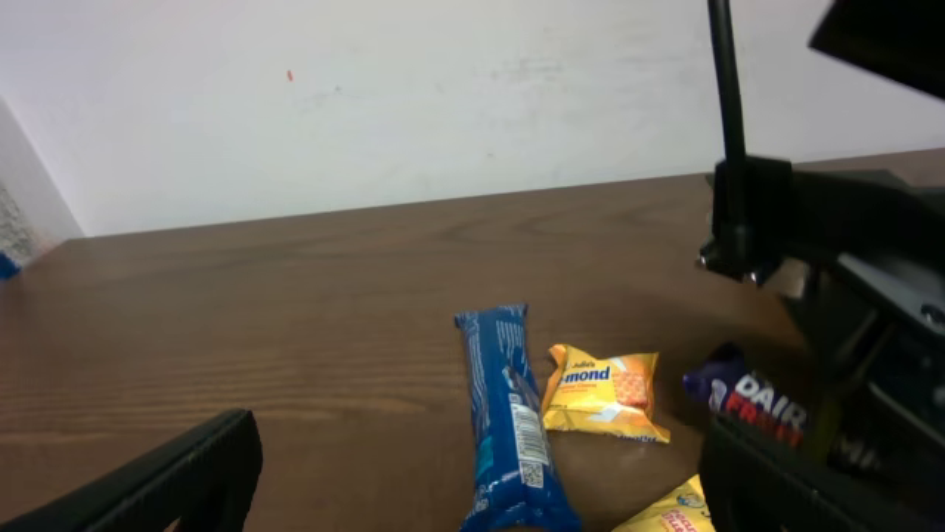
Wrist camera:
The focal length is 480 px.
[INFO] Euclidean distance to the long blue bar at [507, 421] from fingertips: 0.165 m
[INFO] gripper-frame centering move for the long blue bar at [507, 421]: right by 0.017 m / down by 0.112 m
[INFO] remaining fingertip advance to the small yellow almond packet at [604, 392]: 0.147 m
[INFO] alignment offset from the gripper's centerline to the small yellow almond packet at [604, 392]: right by 0.075 m / down by 0.115 m
